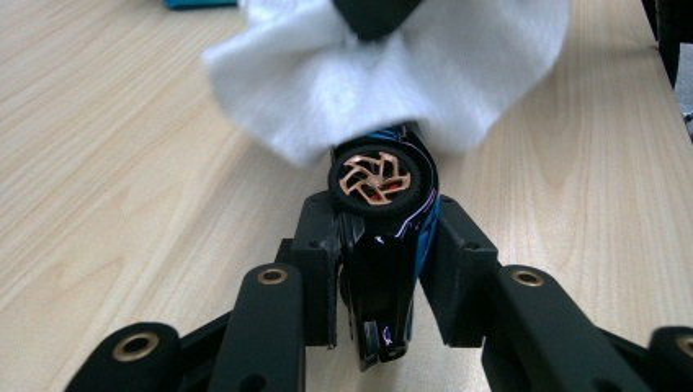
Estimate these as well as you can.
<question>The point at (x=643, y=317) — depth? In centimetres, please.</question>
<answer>12.9 cm</answer>
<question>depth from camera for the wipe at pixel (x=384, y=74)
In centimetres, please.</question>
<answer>10.2 cm</answer>
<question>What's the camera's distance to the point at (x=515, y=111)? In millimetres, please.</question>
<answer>199 mm</answer>
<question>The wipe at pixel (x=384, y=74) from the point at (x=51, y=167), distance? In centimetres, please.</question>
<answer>17.2 cm</answer>
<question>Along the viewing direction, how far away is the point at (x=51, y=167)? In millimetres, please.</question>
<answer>172 mm</answer>
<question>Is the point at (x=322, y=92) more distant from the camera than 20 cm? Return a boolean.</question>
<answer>False</answer>
